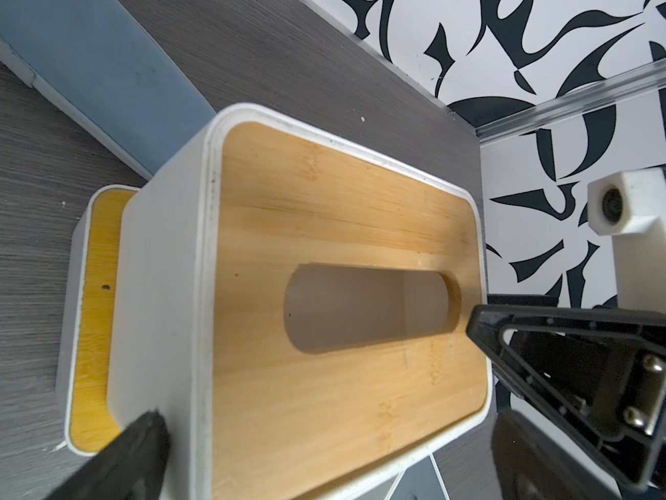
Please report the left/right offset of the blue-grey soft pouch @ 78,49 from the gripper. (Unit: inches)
From here, 6.5 inches to the left.
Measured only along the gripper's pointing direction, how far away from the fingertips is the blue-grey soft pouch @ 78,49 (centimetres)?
Around 19.5 centimetres forward.
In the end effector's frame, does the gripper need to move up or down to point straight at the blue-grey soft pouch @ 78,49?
You'd move up.
